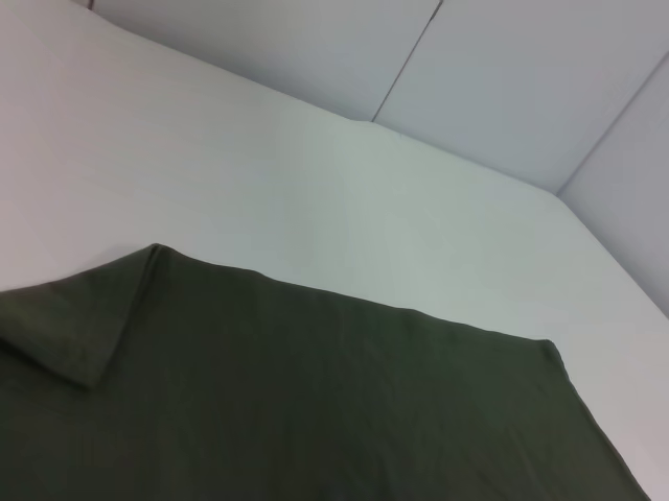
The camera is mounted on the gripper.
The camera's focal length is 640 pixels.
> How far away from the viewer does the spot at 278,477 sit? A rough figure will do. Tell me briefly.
33 cm, roughly.
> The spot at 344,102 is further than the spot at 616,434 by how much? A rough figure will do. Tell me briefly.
Something like 29 cm.
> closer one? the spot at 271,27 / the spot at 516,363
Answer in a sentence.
The spot at 516,363 is the nearer one.
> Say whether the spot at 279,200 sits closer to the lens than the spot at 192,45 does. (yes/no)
Yes.
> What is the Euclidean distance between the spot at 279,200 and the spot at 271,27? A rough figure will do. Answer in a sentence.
That's roughly 28 cm.
